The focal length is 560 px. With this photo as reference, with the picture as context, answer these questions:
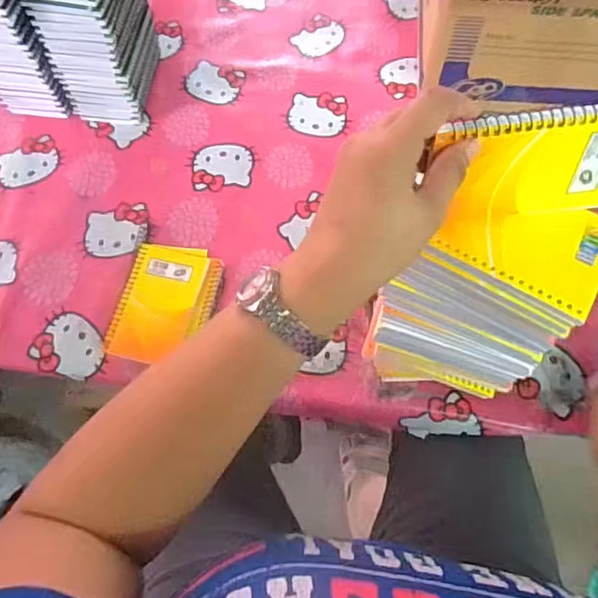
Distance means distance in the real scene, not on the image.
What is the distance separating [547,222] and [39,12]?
0.566 m

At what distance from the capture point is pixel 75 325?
2.042 feet

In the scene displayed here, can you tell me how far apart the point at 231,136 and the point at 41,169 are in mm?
250

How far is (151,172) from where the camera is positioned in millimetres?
703

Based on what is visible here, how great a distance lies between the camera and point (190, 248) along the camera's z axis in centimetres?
64.7

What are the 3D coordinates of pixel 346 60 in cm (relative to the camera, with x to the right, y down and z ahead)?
(6.7, -34.1, 76.9)

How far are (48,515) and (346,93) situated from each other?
61.7 cm

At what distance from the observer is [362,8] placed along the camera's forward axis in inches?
31.58

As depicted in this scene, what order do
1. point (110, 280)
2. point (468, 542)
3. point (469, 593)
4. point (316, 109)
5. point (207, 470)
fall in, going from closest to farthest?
point (469, 593), point (207, 470), point (468, 542), point (110, 280), point (316, 109)

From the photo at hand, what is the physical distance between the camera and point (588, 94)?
67.4 cm

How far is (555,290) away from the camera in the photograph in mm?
366

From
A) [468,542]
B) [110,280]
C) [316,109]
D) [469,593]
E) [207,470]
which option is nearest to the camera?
[469,593]

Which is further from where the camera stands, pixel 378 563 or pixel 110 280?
pixel 110 280

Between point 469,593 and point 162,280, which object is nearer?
point 469,593

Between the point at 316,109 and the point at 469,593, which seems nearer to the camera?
the point at 469,593

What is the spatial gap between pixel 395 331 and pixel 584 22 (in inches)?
15.75

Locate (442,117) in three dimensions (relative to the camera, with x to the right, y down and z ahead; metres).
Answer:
(0.077, -0.098, 0.295)

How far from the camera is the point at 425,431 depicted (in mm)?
620

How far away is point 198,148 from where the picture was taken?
2.346 ft

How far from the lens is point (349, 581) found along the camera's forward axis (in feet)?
0.927

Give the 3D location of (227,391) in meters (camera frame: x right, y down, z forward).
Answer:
(-0.042, 0.053, 0.332)

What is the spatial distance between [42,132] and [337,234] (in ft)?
1.931

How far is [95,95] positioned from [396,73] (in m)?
0.407
